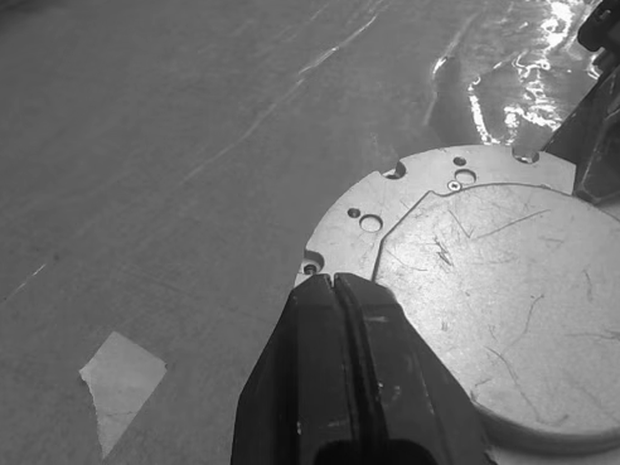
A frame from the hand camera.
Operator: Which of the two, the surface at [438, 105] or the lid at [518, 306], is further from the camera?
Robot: surface at [438, 105]
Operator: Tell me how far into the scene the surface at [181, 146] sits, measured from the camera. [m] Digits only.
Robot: 0.225
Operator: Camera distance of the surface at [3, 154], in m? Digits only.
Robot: 0.232
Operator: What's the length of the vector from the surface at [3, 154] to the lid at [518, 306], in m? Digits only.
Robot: 0.237
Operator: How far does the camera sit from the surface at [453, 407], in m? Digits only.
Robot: 0.065
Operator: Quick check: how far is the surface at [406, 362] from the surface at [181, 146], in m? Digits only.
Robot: 0.181
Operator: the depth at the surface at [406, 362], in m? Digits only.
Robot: 0.069
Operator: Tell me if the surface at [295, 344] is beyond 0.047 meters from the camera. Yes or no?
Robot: yes
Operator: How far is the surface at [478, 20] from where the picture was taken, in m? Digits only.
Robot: 0.307
